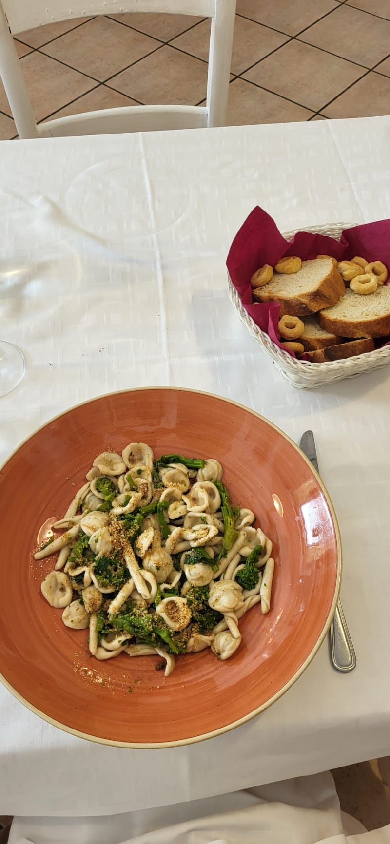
1. Which is further off, the table knife or the slice of bread at (x=304, y=289)?
slice of bread
2. please estimate depth for the beige floor tile at (x=304, y=74)
(Unit: centimetres) Leave out the unit.
271.8
3. What depth would a depth sensor at the camera report for point (x=231, y=486)? (Unit: centimetres) Leave out the unit.
95.4
4. Where along the depth axis is point (x=312, y=107), counting from the camera? (Unit: centimetres) Leave out the unit.
260.8
5. How much is the distance from the table knife at (x=339, y=620) to point (x=312, y=107)? (Unit: centimetres) Leave out the unit.
203.1
6. What's the distance from my viewpoint to point (x=203, y=605)? (Unit: centimetres) Leave out the unit.
87.3
7. I want to know how far point (x=213, y=441) is from the camera. (Unit: centimetres) Leave out the unit.
97.2
